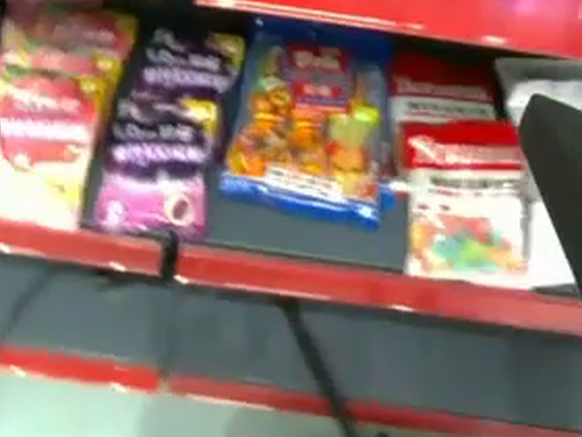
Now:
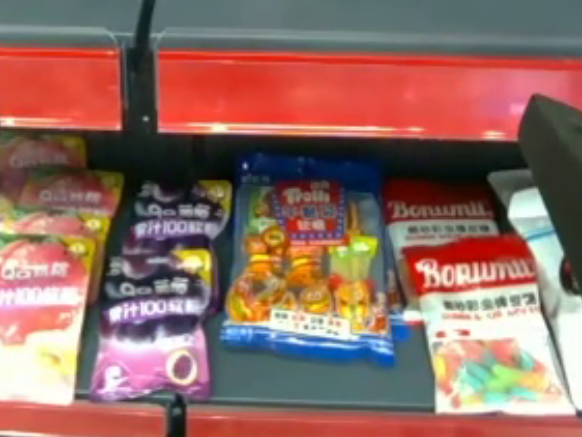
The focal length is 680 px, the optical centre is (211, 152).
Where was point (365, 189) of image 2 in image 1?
[374, 60]
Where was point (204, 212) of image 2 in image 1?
[214, 65]
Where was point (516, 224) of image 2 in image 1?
[512, 113]
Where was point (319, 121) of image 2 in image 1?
[350, 10]
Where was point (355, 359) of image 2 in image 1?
[340, 219]
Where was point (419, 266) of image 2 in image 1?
[414, 141]
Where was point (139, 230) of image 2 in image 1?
[149, 76]
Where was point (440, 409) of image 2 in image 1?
[410, 271]
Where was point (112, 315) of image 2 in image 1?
[118, 155]
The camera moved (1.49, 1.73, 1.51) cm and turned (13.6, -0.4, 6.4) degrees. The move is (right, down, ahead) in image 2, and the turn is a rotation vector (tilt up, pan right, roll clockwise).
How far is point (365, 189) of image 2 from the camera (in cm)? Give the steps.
Same point in image 1: (374, 60)
Lens distortion: small
With the camera's turn undone = (374, 60) rotated by (-13.6, 0.4, -6.4) degrees = (376, 204)
Disparity in y = 204 - 189 = 15 px
Pixels from centre = 204 - 152 = 52 px
Depth = (focal length × move down - pixels from centre × move ahead) / disparity = (680 × 1.73 - 52 × 1.51) / 15 = (1176.4 - 78.52) / 15 = 1097.88 / 15 = 73.2 cm
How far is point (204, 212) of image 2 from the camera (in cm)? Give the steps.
Same point in image 1: (214, 65)
Lens distortion: small
With the camera's turn undone = (214, 65) rotated by (-13.6, 0.4, -6.4) degrees = (218, 227)
Disparity in y = 227 - 212 = 15 px
Pixels from centre = 227 - 152 = 75 px
Depth = (focal length × move down - pixels from centre × move ahead) / disparity = (680 × 1.73 - 75 × 1.51) / 15 = (1176.4 - 113.25) / 15 = 1063.15 / 15 = 70.9 cm
